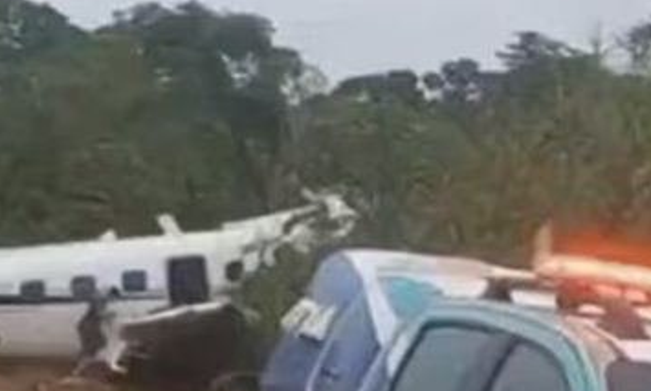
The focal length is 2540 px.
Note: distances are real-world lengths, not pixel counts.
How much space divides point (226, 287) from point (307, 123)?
256cm

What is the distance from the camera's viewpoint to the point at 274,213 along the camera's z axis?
2939 centimetres

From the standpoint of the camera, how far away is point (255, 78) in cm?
4628

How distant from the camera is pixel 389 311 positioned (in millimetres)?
8075

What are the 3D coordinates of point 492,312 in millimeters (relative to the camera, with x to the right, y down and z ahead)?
(444, 312, 6767)

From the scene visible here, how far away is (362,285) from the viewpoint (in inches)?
330

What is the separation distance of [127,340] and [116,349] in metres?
0.95

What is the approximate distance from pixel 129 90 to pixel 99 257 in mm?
10970

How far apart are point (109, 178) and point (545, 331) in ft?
111

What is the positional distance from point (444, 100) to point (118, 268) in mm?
6971

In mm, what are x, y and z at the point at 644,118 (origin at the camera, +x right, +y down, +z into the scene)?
(1802, -434, 14439)

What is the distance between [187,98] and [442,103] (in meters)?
18.8

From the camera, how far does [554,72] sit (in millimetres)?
17438

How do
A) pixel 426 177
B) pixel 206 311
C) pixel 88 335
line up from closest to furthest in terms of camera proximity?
pixel 426 177 < pixel 206 311 < pixel 88 335

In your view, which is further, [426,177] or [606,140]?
[426,177]

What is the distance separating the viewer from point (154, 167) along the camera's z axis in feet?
128

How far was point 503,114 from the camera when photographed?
725 inches

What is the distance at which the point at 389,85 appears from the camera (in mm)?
34542

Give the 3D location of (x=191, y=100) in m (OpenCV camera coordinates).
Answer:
(-2.32, -1.66, 44.07)

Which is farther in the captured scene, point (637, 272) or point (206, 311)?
point (206, 311)

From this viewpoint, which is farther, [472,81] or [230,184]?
[230,184]

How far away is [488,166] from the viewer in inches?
688

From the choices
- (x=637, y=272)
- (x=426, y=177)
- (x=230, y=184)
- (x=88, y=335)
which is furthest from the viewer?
(x=230, y=184)
